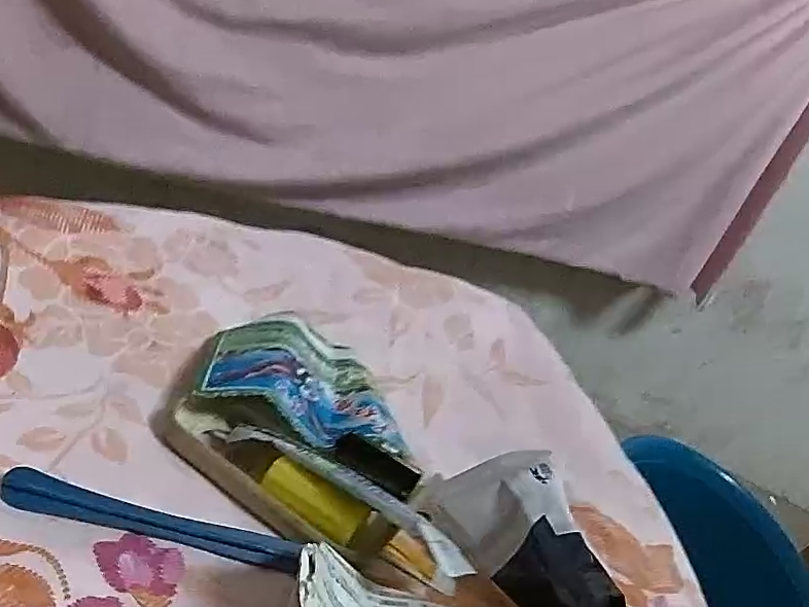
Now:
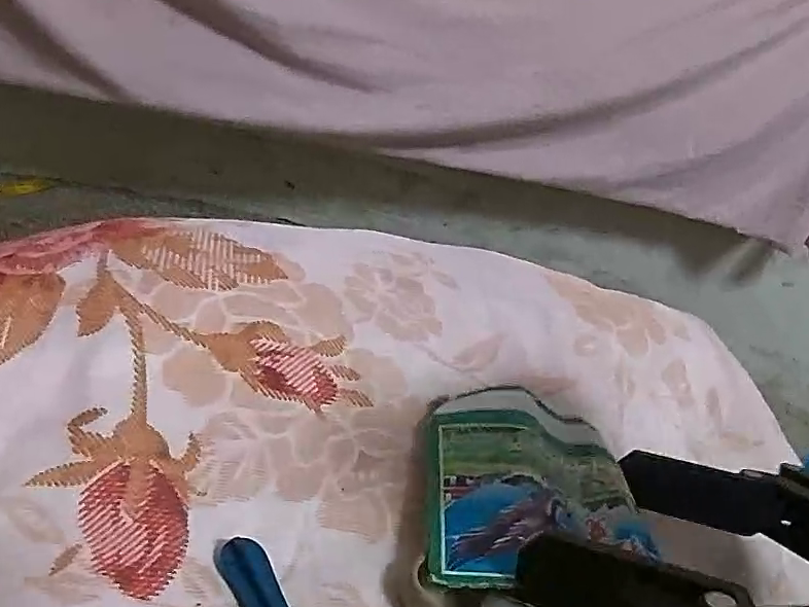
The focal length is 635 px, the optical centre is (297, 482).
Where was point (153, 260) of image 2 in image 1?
[26, 214]
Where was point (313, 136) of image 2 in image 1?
[213, 184]
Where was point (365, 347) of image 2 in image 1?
[170, 276]
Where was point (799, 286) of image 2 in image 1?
[687, 332]
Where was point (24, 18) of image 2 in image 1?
out of view
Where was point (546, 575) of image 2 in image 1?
moved
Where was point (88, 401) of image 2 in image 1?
out of view
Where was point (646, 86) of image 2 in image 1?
[529, 141]
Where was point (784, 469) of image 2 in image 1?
moved
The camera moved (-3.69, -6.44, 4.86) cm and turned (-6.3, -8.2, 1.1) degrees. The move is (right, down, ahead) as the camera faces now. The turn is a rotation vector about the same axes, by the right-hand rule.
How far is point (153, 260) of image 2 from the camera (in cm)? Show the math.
Same point in image 1: (26, 214)
Lens distortion: too large to triangulate
Estimated depth ≈ 16.9 cm
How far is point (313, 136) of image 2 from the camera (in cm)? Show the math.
Same point in image 1: (213, 184)
Lens distortion: too large to triangulate
Estimated depth ≈ 81.0 cm
